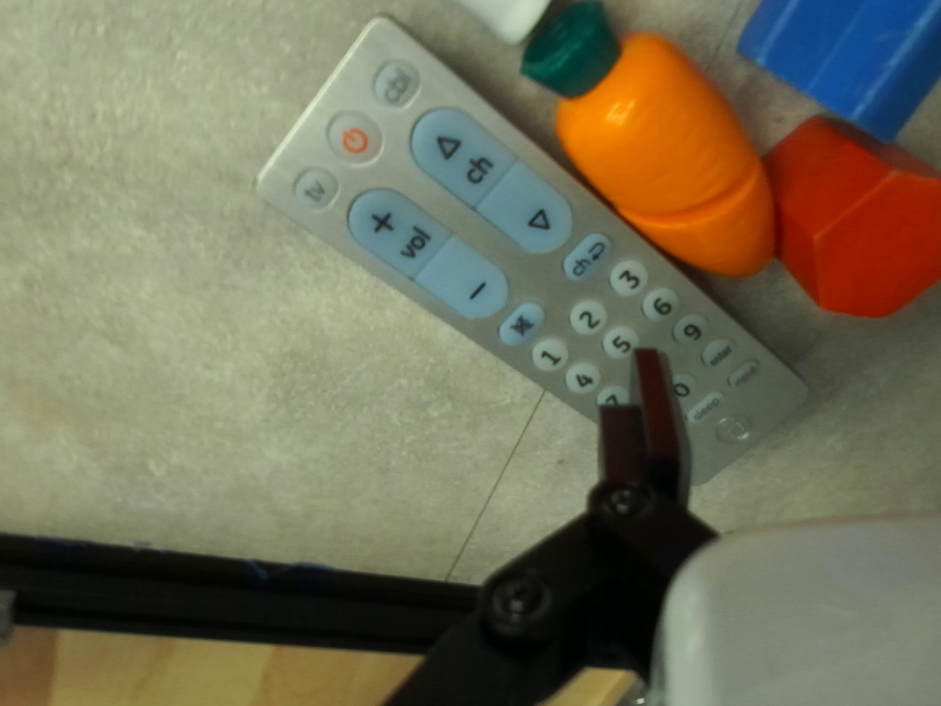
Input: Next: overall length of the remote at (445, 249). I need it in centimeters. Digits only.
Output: 14.9
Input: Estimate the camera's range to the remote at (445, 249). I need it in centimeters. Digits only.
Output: 16.2
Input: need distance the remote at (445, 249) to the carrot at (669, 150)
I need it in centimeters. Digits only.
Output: 5.5
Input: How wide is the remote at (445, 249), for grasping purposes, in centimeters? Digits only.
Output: 4.7
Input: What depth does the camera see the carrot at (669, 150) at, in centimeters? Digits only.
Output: 14.5
